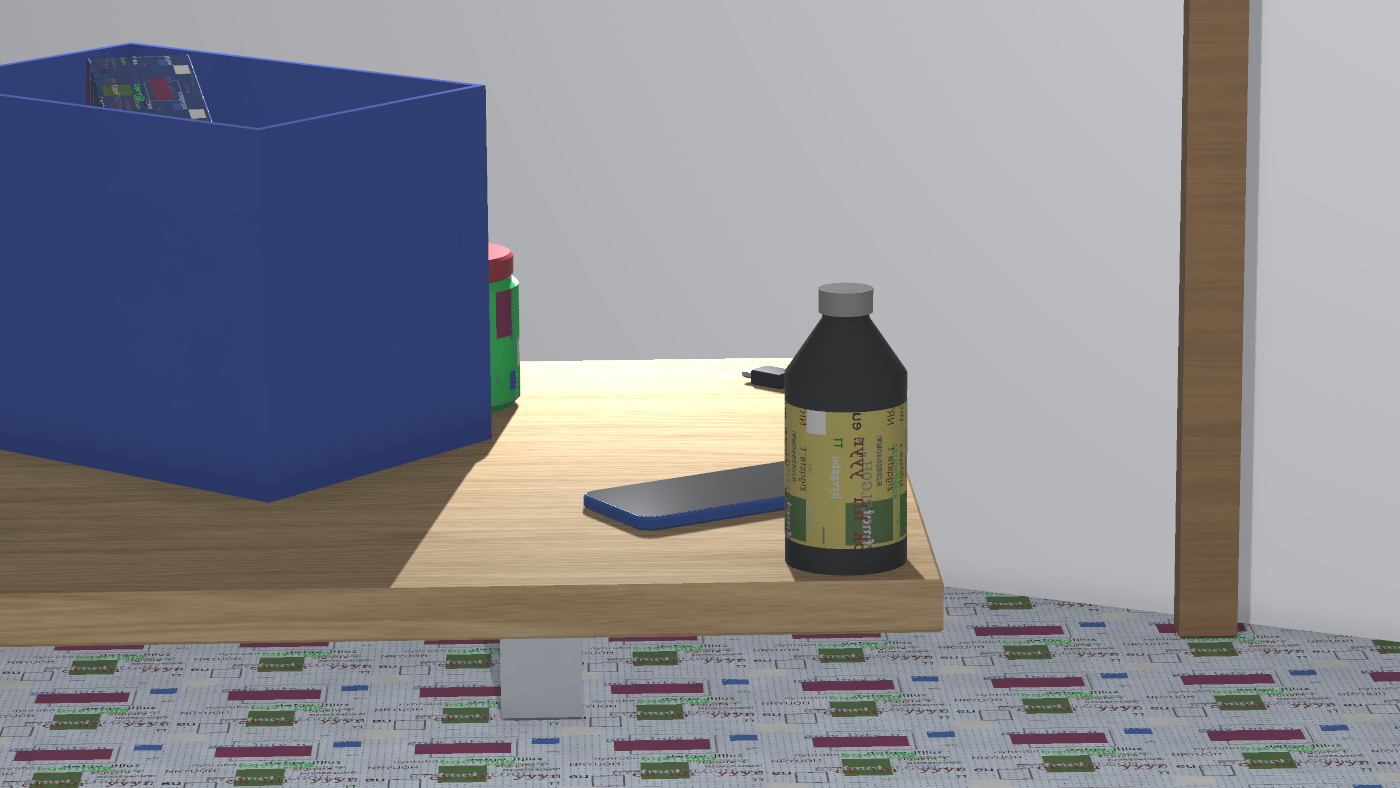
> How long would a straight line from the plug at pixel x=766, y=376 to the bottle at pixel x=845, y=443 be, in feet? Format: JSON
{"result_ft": 1.5}
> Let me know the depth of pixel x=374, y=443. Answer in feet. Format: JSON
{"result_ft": 9.2}
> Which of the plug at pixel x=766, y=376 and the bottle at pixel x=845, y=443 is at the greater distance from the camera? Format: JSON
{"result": "plug"}
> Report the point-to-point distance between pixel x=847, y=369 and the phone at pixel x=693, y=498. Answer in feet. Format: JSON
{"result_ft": 0.6}
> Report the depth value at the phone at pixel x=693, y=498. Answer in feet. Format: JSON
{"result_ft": 8.8}
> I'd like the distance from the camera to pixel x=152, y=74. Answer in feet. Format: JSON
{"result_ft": 9.5}
